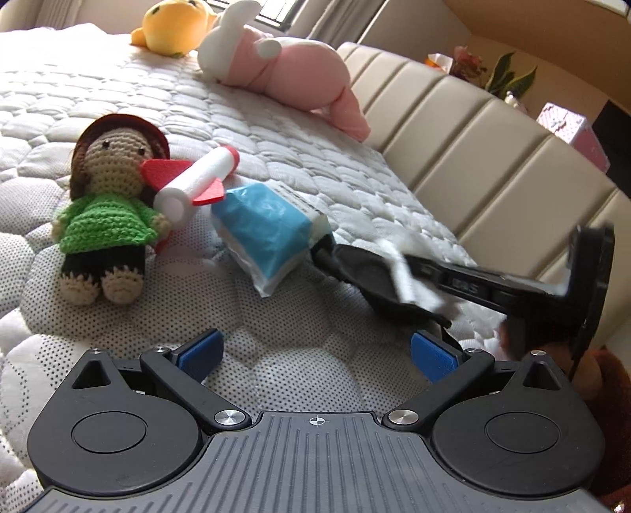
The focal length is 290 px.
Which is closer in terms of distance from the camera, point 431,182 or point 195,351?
point 195,351

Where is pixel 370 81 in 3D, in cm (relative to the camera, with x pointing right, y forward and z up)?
(19.3, 89.3, 62.9)

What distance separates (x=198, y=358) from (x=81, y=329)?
7.3cm

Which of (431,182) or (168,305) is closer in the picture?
(168,305)

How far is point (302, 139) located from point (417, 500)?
560 mm

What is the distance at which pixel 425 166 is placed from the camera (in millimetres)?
672

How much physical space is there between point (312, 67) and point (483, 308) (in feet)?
2.079

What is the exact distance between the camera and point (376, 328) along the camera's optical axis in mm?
232

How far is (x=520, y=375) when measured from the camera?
6.9 cm

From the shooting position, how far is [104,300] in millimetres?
129

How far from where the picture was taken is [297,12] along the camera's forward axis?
151.8 cm

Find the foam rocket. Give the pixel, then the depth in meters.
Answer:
[196, 182], 0.179 meters

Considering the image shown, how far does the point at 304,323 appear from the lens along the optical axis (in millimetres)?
199

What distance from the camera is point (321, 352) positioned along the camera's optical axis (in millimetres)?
189

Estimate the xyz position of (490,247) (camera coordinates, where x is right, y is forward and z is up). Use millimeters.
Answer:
(345, 511, 24)

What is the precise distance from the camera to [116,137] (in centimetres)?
14.2

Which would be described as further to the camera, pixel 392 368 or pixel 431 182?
pixel 431 182

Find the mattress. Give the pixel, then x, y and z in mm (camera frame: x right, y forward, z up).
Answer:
(275, 118), at (-83, 560, 294)

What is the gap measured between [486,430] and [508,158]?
0.625 meters
